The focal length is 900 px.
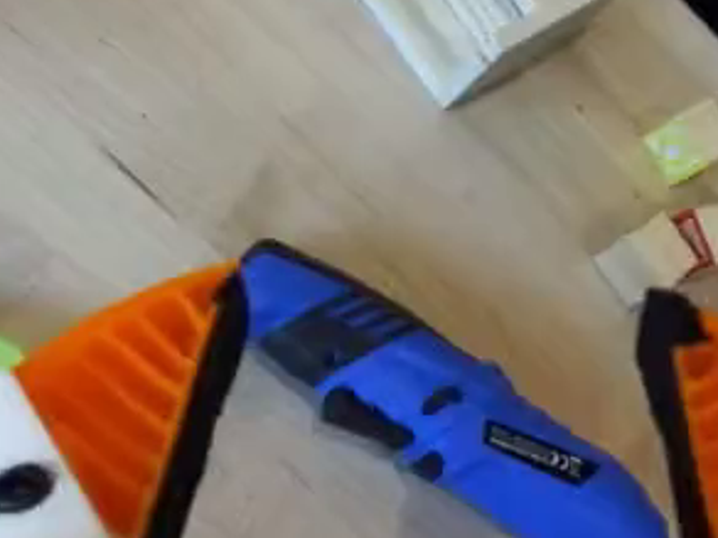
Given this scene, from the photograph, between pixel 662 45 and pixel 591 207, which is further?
pixel 662 45

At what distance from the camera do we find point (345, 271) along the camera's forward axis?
1.220 ft

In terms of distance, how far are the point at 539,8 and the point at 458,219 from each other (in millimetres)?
100

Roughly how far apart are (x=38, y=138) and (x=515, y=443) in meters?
0.21

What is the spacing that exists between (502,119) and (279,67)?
0.11 meters

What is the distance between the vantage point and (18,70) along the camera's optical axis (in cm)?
34.5

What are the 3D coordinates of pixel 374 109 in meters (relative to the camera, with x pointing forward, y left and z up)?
(0.403, -0.008, 0.072)

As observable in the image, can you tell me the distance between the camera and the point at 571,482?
1.082 feet

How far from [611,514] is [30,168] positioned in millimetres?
249

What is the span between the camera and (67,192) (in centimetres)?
33.7

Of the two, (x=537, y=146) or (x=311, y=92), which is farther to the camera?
(x=537, y=146)

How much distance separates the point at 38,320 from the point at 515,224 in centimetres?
20.9

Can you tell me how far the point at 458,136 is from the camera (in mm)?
416

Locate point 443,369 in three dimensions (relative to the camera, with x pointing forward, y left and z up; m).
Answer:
(0.327, -0.031, -0.037)

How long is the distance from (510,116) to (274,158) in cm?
12.6

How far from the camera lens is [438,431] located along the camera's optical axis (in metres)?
0.32

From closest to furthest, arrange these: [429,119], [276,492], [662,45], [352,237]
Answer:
[276,492], [352,237], [429,119], [662,45]

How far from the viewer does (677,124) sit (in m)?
0.44

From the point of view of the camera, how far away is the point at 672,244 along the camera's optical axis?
40.6 centimetres

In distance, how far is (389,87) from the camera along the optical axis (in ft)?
1.34

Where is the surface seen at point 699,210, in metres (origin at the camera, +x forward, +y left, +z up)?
(0.421, -0.164, 0.028)

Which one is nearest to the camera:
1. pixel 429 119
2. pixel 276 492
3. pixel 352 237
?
pixel 276 492

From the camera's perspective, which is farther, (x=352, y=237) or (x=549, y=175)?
(x=549, y=175)
